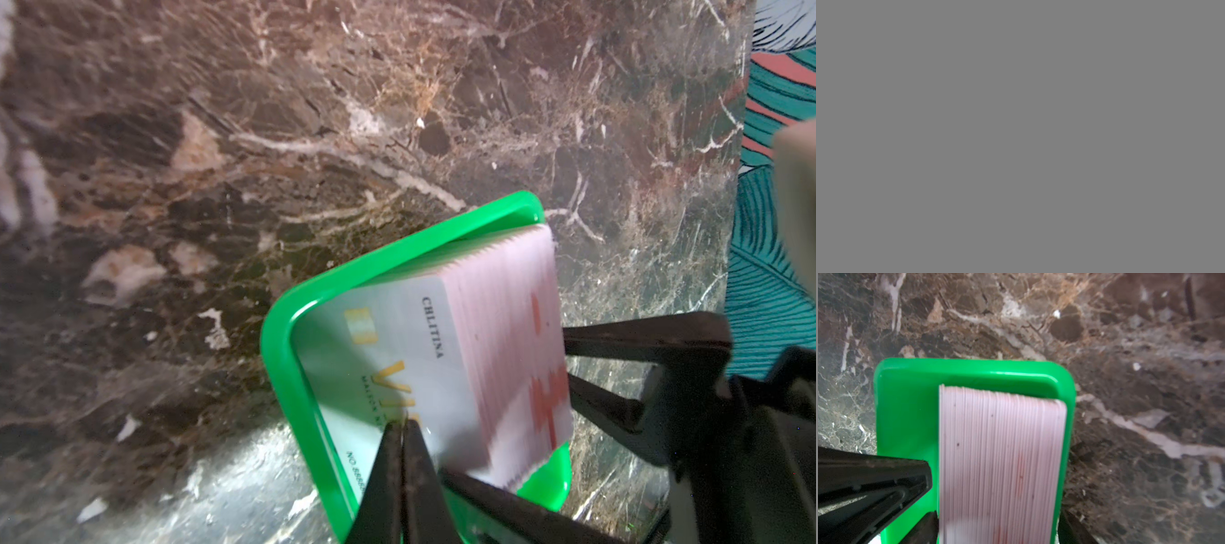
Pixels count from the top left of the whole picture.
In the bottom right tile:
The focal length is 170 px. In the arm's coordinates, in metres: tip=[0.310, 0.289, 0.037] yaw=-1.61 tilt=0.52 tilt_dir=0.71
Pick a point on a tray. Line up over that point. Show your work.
Tray: at (905, 423)
Going straight down, the gripper lands at: (995, 521)
Gap right in the picture ≈ -0.049 m
Gap up in the picture ≈ 0.050 m
Picture right, in the arm's axes = (cos(yaw), sin(yaw)) = (cos(-1.61), sin(-1.61)) = (-0.039, -0.999)
Picture up, in the arm's axes = (-sin(yaw), cos(yaw)) = (0.999, -0.039)
Move = gap right × picture right + gap up × picture up = -0.049 × (-0.039, -0.999) + 0.050 × (0.999, -0.039) = (0.052, 0.047) m
Goal = tip + move = (0.310, 0.289) + (0.052, 0.047) = (0.362, 0.336) m
Distance to move = √(0.052² + 0.047²) = 0.070 m
Lined up already (within 0.02 m)? 0.070 ≥ 0.02, so no
